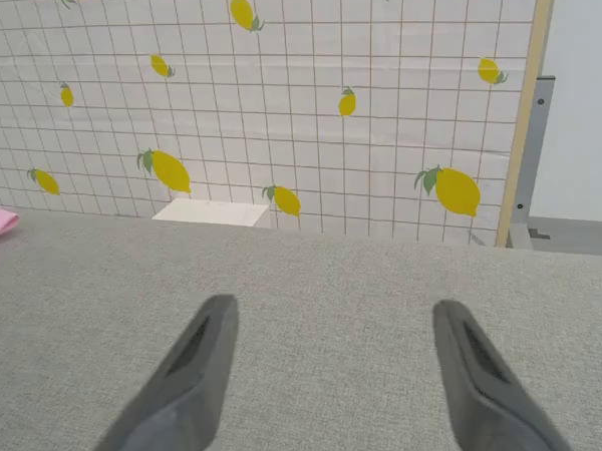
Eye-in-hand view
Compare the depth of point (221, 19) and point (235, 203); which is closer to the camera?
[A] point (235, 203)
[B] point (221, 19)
[B] point (221, 19)
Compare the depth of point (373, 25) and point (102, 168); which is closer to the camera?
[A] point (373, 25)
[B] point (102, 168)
[A] point (373, 25)
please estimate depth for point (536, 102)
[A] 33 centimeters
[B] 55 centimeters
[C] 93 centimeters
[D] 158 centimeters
[C] 93 centimeters
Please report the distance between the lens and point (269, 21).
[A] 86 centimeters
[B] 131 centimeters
[A] 86 centimeters
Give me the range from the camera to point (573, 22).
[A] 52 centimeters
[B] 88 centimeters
[B] 88 centimeters
